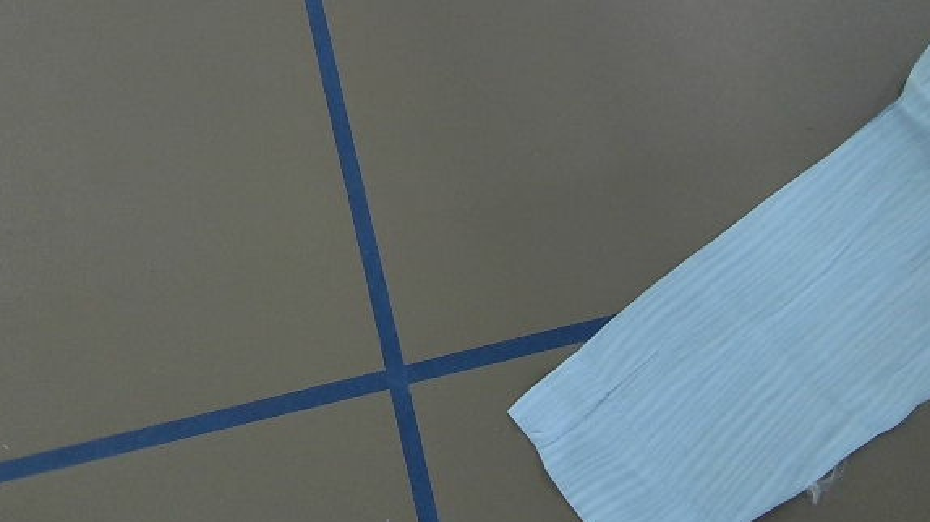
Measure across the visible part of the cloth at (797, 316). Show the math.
Real span ≈ 12.5 cm
Edges: (724, 232), (892, 425)
Apparent span = √((892 − 724)² + (425 − 232)²) = 256 px
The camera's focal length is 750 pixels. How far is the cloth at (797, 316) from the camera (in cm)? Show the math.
Depth = focal length × real span / apparent span = 750 × 12.5 / 256 = 36.6 cm
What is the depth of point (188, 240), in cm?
40.8
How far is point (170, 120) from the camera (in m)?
0.427
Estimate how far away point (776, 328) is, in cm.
39.1
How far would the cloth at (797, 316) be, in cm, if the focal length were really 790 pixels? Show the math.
Depth = focal length × real span / apparent span = 790 × 12.5 / 256 = 38.6 cm
